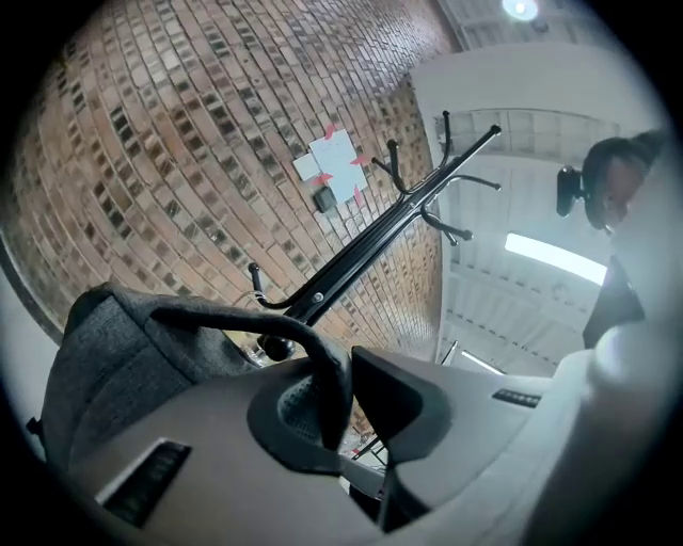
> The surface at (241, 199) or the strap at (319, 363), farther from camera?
The surface at (241, 199)
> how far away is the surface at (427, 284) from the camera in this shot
Roughly 161.9 cm
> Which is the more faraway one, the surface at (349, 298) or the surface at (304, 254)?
The surface at (349, 298)
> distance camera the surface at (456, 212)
Roughly 154.5 cm
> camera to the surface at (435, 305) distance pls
Roughly 209.0 cm
